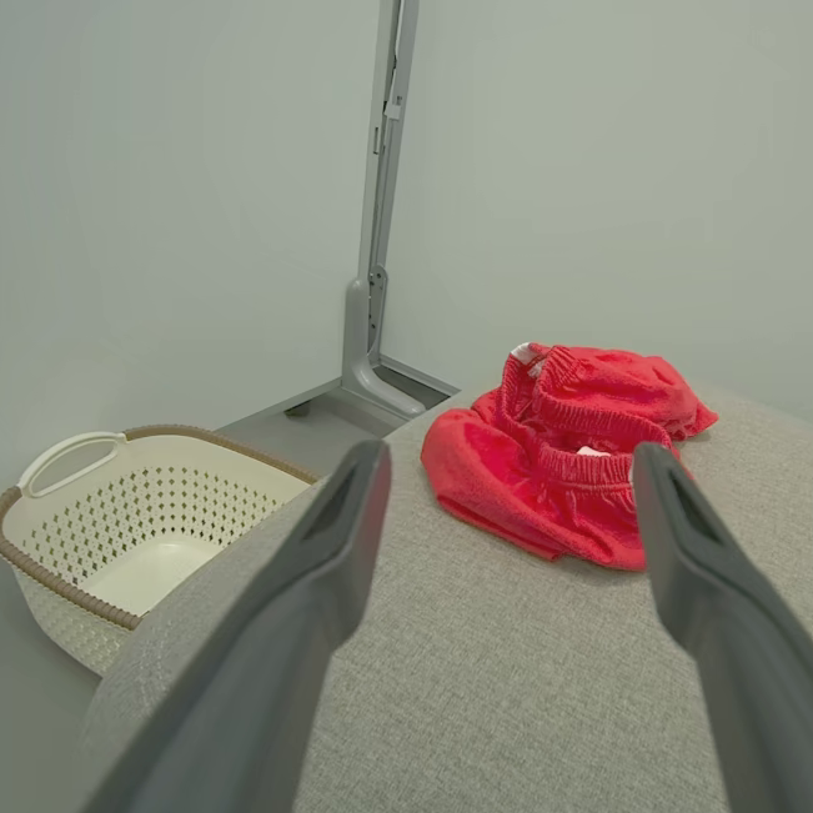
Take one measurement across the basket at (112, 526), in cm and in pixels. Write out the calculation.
Actual size ≈ 23.8 cm
Edge pixels: (27, 604), (215, 434)
Apparent size = √((215 - 27)² + (604 - 434)²) = 253 px
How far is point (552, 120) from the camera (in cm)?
83.0
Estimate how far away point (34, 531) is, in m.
0.594
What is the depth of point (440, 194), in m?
0.953
